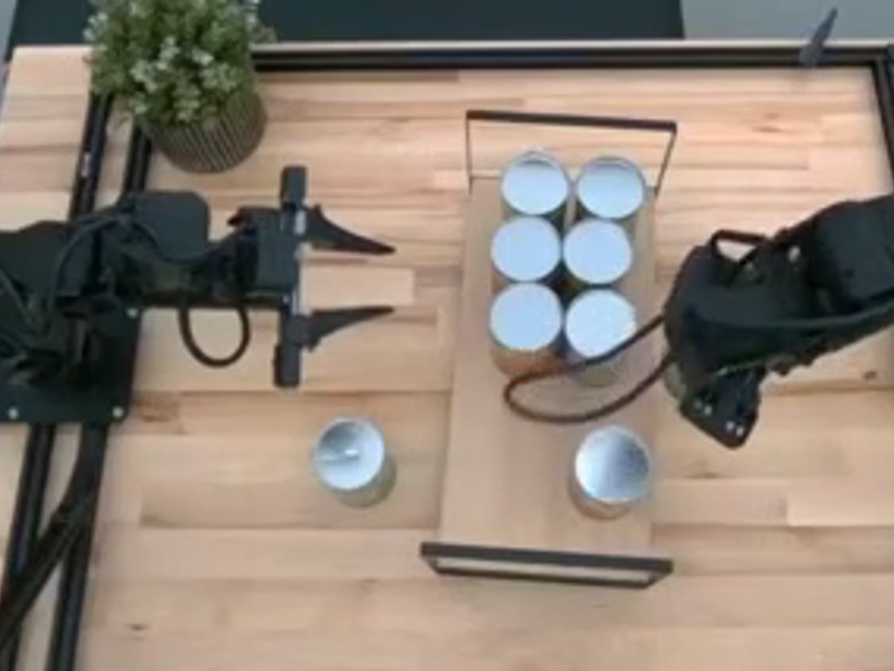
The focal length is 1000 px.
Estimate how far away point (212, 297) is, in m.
0.806
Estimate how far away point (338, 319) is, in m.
0.828
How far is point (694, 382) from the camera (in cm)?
76.2
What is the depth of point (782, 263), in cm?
66.1
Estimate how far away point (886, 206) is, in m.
0.630
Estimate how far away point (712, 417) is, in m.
0.750
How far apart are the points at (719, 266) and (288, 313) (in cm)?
35.1
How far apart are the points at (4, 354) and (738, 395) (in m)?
0.638
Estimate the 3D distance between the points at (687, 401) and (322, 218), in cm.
32.9
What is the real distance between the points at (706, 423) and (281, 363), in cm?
33.3
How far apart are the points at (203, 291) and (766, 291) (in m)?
0.438
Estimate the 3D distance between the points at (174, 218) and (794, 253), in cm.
47.9
